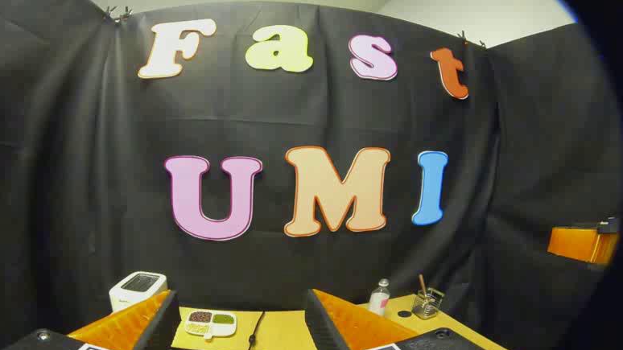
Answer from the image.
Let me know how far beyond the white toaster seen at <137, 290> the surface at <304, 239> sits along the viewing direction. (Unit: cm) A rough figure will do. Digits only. 30
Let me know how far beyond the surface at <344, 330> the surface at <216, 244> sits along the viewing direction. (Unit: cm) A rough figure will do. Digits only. 66
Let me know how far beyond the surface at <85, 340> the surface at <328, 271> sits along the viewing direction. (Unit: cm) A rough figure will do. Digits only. 78
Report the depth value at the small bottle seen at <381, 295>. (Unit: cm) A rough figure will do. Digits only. 69
